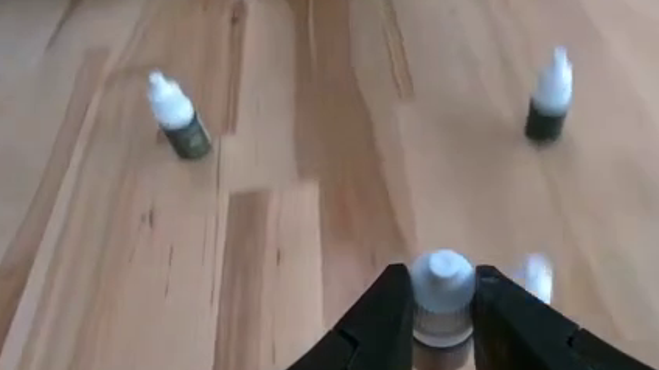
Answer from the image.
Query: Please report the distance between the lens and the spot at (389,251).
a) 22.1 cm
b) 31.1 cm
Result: a
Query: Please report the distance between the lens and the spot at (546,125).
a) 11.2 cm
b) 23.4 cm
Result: b
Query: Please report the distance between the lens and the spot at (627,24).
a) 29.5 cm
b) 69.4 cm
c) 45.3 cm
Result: a
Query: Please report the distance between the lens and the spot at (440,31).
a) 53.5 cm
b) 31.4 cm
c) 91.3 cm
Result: b
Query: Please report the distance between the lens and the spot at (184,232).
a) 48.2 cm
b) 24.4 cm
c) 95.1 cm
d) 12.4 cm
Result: b
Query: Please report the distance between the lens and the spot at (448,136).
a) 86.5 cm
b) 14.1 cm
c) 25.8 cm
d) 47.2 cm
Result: c
